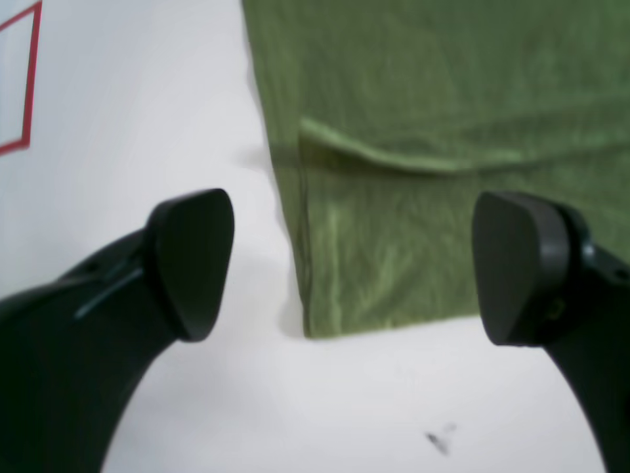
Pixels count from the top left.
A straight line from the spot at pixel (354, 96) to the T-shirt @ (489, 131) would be ten centimetres long.
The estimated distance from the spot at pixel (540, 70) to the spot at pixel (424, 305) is seventeen centimetres.
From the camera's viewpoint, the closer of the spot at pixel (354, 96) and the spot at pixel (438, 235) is the spot at pixel (438, 235).
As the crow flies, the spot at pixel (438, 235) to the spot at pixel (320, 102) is thirteen centimetres.
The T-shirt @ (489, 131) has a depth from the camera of twenty-three centimetres.
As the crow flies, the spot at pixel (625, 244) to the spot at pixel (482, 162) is ten centimetres.
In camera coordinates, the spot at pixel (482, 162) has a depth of twenty-two centimetres.
